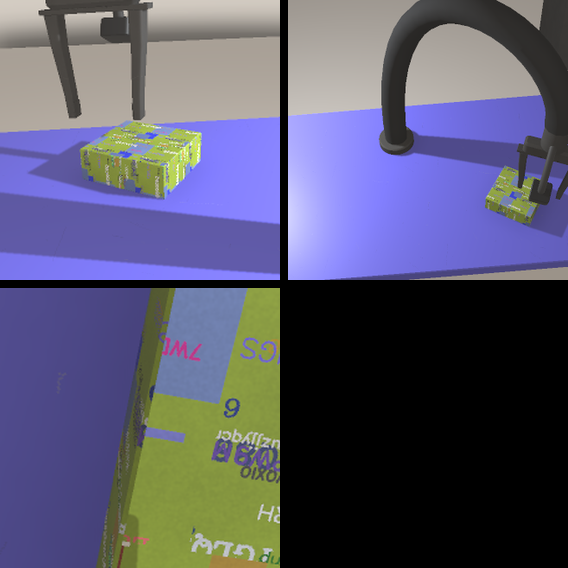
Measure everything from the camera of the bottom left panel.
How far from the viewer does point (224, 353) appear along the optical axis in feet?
0.350

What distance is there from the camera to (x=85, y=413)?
0.499 feet

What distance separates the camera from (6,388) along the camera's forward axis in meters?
0.150

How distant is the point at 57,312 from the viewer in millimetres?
144

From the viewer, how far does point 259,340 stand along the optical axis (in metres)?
0.106
